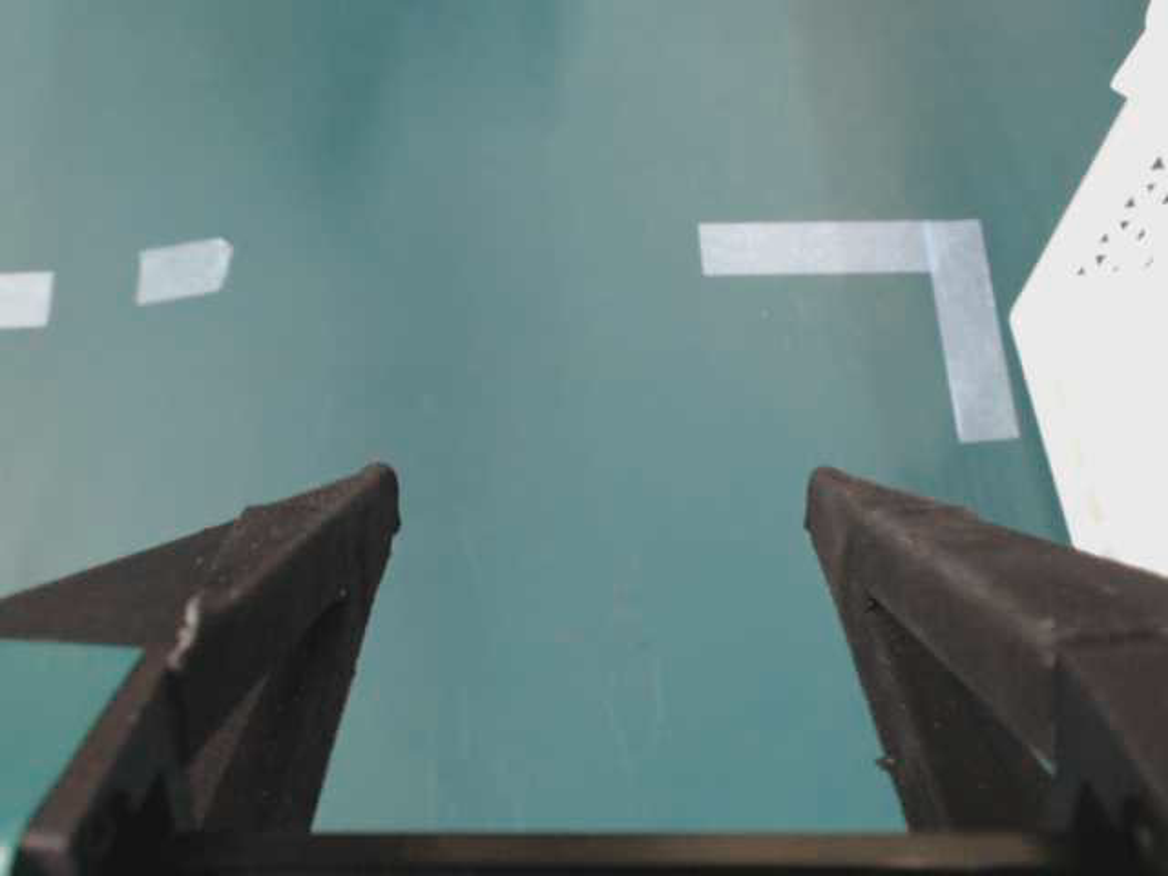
what length is the tape located at [192, 269]
(in m)
0.027
Looking at this photo, what's the depth of the tape located at [192, 269]? (in m)
0.351
